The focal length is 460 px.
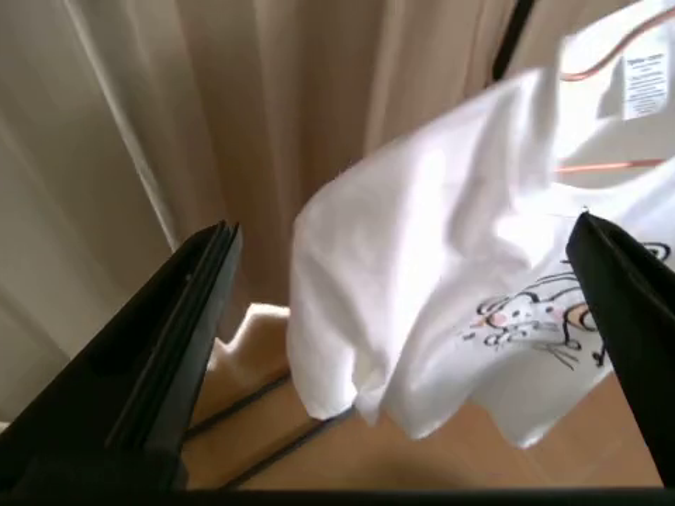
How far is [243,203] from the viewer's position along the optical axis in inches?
38.15

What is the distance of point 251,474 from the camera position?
114.9cm

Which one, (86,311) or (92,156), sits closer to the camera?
(92,156)

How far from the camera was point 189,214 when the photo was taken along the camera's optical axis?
2.817 ft

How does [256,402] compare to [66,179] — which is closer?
[66,179]

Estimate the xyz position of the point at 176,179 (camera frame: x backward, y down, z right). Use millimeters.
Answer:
(-786, -124, -267)

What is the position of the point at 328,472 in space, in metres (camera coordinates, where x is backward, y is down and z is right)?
(-1.158, 0.556, -0.022)

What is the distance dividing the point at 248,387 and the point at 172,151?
0.754 meters

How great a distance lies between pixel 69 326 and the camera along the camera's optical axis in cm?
92.8

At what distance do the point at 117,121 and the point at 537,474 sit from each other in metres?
1.243

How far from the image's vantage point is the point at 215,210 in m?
0.919

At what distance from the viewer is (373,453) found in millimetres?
1188

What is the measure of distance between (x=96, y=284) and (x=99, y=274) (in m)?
0.035

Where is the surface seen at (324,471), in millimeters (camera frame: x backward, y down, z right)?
(-1160, 554, -33)

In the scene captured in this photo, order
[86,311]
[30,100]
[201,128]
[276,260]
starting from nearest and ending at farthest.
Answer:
[30,100] → [201,128] → [86,311] → [276,260]

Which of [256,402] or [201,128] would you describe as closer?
[201,128]

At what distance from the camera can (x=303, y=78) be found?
0.802 meters

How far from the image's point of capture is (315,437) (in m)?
1.207

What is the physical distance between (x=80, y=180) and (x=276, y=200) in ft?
1.230

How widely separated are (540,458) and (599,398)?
10.73 inches

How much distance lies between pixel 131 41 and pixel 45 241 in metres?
0.366

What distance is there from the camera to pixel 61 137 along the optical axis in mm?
651

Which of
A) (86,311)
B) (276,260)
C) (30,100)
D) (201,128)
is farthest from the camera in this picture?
(276,260)
